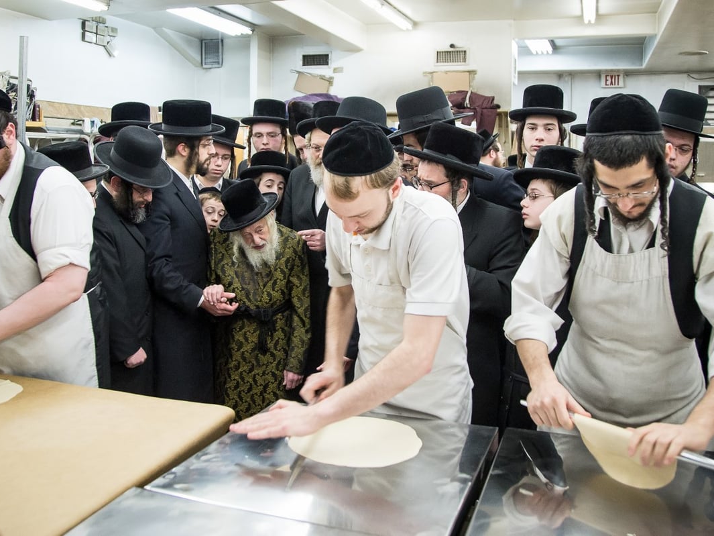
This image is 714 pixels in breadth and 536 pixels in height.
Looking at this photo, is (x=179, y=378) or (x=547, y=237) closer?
(x=547, y=237)

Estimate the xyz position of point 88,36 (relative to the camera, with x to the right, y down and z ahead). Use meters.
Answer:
(-3.38, -2.92, 8.39)

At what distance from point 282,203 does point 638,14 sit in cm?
748

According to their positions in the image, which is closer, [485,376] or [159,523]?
[159,523]

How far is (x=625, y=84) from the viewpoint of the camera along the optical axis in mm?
12102

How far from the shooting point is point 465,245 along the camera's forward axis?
2.44 meters

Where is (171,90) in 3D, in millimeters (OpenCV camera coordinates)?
(-2846, -2723, 10209)

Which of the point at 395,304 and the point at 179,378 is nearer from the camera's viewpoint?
the point at 395,304

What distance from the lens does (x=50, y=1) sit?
22.6ft

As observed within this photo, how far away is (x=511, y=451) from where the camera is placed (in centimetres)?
152

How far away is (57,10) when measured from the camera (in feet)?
23.9

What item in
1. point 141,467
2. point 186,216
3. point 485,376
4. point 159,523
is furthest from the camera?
point 186,216

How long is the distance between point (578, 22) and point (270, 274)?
7.81m

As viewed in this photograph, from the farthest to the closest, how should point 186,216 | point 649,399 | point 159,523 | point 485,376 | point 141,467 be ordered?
1. point 186,216
2. point 485,376
3. point 649,399
4. point 141,467
5. point 159,523

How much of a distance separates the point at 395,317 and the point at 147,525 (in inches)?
34.5

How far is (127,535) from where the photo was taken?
115 centimetres

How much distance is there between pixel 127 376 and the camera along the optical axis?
2.69 meters

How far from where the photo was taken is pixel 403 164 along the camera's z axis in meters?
3.03

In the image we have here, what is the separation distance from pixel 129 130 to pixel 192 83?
846 centimetres

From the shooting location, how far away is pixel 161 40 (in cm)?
994

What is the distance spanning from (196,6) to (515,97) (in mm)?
6276

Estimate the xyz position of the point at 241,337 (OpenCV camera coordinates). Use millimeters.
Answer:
(-491, 292, 2805)

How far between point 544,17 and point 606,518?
29.1 ft
